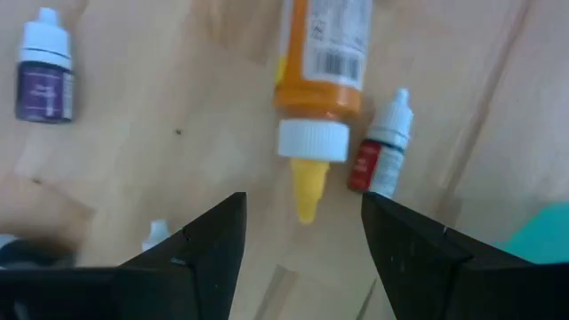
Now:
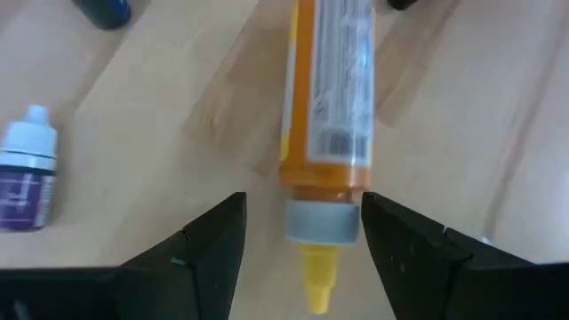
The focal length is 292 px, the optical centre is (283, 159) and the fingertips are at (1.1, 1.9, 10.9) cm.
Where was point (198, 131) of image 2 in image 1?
[197, 26]
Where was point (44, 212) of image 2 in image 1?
[69, 106]
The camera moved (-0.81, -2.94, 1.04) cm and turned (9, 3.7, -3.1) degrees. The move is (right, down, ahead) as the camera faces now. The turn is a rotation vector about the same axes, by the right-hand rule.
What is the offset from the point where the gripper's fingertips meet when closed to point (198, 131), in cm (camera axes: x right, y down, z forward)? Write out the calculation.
In image 1: (197, 26)
Lens distortion: small
Corrected for the turn = (197, 26) rotated by (-9, -3.7, 3.1) degrees = (188, 71)
Disparity in y = 71 - 131 = -60 px
Pixels from centre = 71 - 159 = -88 px
Depth = (focal length * move down - pixels from centre * move ahead) / disparity = (292 * (-2.94) - (-88) * 1.04) / (-60) = (-858.48 - (-91.52)) / (-60) = -766.96 / (-60) = 12.8 cm
Right of the camera = (x - centre x) * depth / focal length = (198 - 283) * 12.8 / 292 = -3.7 cm
Down from the camera = (y - centre y) * depth / focal length = (131 - 159) * 12.8 / 292 = -1.2 cm
From the fingertips = (right, down, depth) - fingertips = (-3.7, -1.2, 12.8) - (1.1, 1.9, 10.9) = (-4.8, -3.1, 1.9) cm
Would closing now pinch that exact spot? no
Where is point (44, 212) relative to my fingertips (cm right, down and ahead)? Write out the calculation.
In image 1: (69, 106)
Lens distortion: small
Corrected for the turn = (69, 106) rotated by (-9, -3.7, 3.1) degrees = (45, 139)
Disparity in y = 139 - 212 = -73 px
Pixels from centre = 139 - 159 = -20 px
Depth = (focal length * move down - pixels from centre * move ahead) / disparity = (292 * (-2.94) - (-20) * 1.04) / (-73) = (-858.48 - (-20.8)) / (-73) = -837.68 / (-73) = 11.5 cm
Right of the camera: about -9.6 cm
Down from the camera: about 2.1 cm
From the fingertips = (right, down, depth) - fingertips = (-9.6, 2.1, 11.5) - (1.1, 1.9, 10.9) = (-10.7, 0.2, 0.6) cm
Would closing now pinch that exact spot? no
